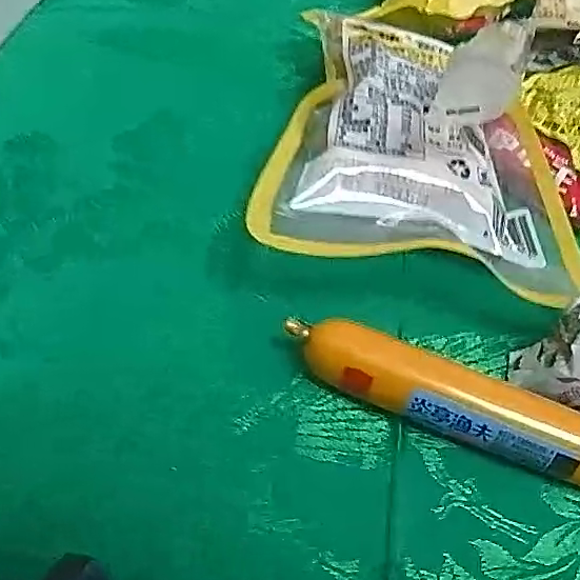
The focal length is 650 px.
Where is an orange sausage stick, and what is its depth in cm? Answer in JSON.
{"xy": [477, 408], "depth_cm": 14.7}
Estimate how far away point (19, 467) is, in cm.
13.0
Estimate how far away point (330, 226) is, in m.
0.164
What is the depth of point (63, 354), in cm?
14.9
